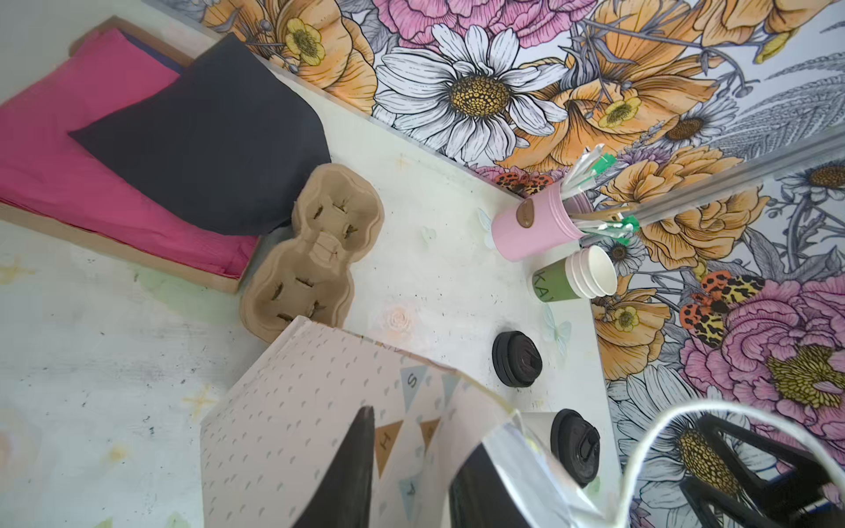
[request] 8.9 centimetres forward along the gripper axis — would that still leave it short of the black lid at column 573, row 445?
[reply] yes
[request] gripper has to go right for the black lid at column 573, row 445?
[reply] yes
